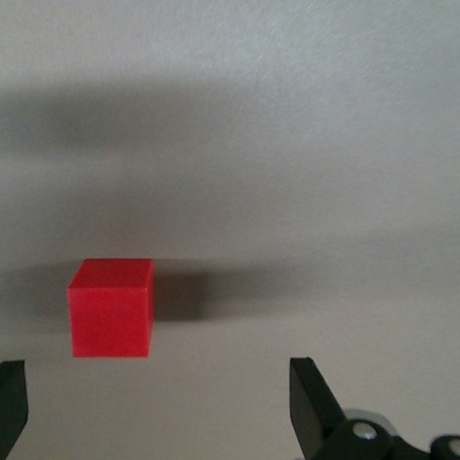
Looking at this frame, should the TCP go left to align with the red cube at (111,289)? yep
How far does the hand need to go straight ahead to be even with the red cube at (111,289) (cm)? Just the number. 3.7
